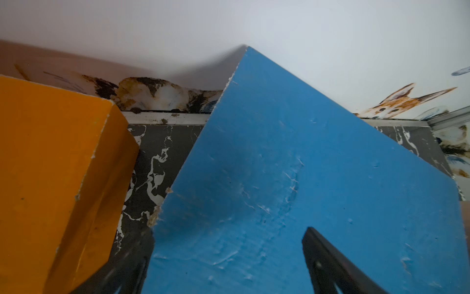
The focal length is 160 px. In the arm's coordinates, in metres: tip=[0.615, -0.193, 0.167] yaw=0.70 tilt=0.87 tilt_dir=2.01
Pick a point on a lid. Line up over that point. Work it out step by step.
Lid: pixel (279, 165)
Spot straight below the gripper: (218, 231)
Error right in the image ≈ 0.055 m
Error up in the image ≈ 0.049 m
Image right, in the arm's axes = (cos(yaw), sin(yaw)) = (cos(0.70), sin(0.70)) = (0.765, 0.644)
Image up, in the arm's axes = (-sin(yaw), cos(yaw)) = (-0.644, 0.765)
Move = error right × image right + error up × image up = 0.055 × (0.765, 0.644) + 0.049 × (-0.644, 0.765) = (0.011, 0.073) m
Target = tip + move = (0.615, -0.193) + (0.011, 0.073) = (0.626, -0.120) m
Distance to move = √(0.011² + 0.073²) = 0.074 m
Already lined up (within 0.02 m)? 0.074 ≥ 0.02, so no
